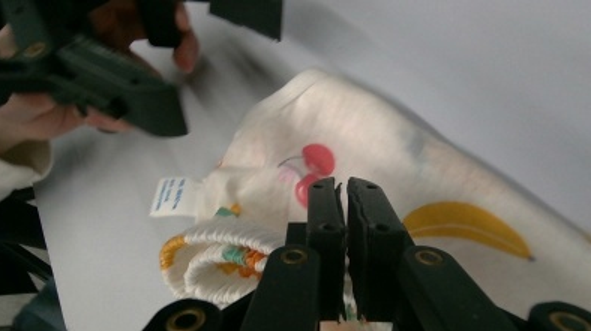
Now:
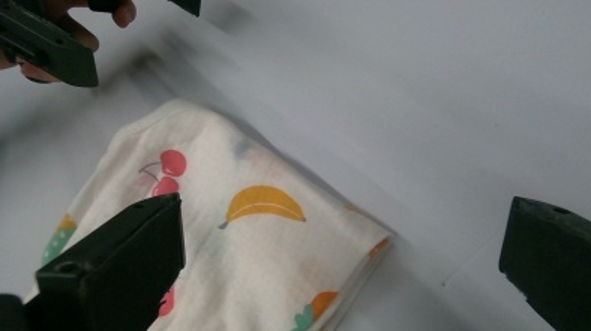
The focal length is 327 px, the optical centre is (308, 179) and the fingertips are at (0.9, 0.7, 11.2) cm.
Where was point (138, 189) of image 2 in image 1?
[280, 186]
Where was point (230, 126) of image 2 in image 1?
[394, 113]
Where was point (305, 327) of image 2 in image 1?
out of view
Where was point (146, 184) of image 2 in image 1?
[287, 181]
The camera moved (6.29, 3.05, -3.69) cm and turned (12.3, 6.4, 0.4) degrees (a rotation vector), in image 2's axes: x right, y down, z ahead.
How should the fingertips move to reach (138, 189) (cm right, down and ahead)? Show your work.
In image 1: (280, 186)
Lens distortion: small
Corrected for the turn = (280, 186) rotated by (-12.3, -6.4, -0.4) degrees = (242, 259)
Parallax in x = 242 − 138 = 104 px
Pixels from centre = 242 − 308 = -66 px
Depth = (focal length × move right − pixels from centre × move ahead) / parallax = (327 × 6.29 − (-66) × (-3.69)) / 104 = (2056.83 − 243.54) / 104 = 1813.29 / 104 = 17.4 cm
Right of the camera = (x − centre x) × depth / focal length = (138 − 308) × 17.4 / 327 = -9.0 cm
Down from the camera = (y − centre y) × depth / focal length = (189 − 179) × 17.4 / 327 = 0.5 cm
From the fingertips = (right, down, depth) − fingertips = (-9.0, 0.5, 17.4) − (0.9, 0.7, 11.2) = (-9.9, -0.2, 6.2) cm
Between the fingers? no
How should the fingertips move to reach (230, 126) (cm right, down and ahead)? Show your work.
In image 1: (394, 113)
Lens distortion: small
Corrected for the turn = (394, 113) rotated by (-12.3, -6.4, -0.4) degrees = (354, 184)
Parallax in x = 354 − 230 = 124 px
Pixels from centre = 354 − 308 = 46 px
Depth = (focal length × move right − pixels from centre × move ahead) / parallax = (327 × 6.29 − 46 × (-3.69)) / 124 = (2056.83 − (-169.74)) / 124 = 2226.57 / 124 = 18.0 cm
Right of the camera = (x − centre x) × depth / focal length = (230 − 308) × 18.0 / 327 = -4.3 cm
Down from the camera = (y − centre y) × depth / focal length = (126 − 179) × 18.0 / 327 = -2.9 cm
From the fingertips = (right, down, depth) − fingertips = (-4.3, -2.9, 18.0) − (0.9, 0.7, 11.2) = (-5.2, -3.6, 6.8) cm
Between the fingers? no
